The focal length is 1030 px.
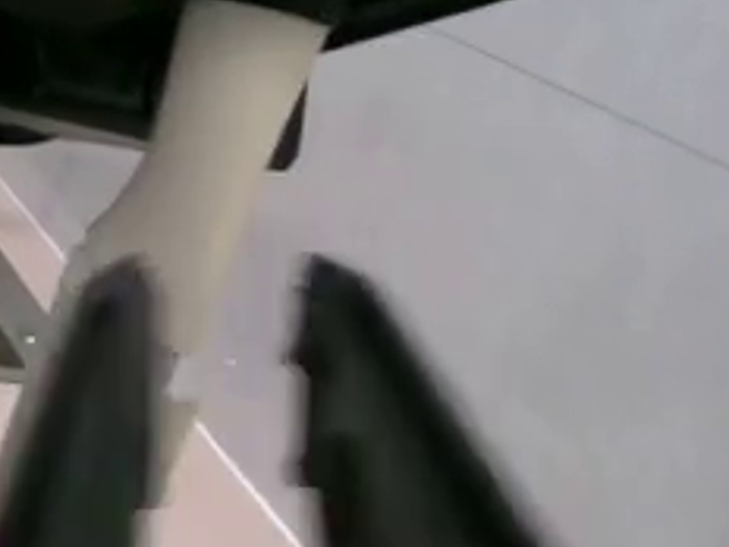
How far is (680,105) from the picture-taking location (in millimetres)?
635

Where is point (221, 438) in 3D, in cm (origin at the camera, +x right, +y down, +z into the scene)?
(-11.5, 13.2, 80.6)

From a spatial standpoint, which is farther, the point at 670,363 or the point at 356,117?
the point at 356,117

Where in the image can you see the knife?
(224, 158)

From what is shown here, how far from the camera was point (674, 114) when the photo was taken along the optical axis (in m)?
0.638

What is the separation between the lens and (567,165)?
690mm

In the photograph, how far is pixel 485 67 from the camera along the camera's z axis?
2.466 feet

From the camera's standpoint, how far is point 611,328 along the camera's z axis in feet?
2.143

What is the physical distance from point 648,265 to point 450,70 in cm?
22.4

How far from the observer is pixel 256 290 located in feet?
2.989

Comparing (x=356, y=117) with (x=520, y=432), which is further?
(x=356, y=117)

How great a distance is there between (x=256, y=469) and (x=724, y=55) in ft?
1.379

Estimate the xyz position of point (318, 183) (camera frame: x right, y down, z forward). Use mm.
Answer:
(-42, -75, 874)

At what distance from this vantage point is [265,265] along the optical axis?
0.906m

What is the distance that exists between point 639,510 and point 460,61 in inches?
13.22

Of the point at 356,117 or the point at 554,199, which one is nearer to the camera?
the point at 554,199

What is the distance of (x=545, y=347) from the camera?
0.686m

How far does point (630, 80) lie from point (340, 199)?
0.265m
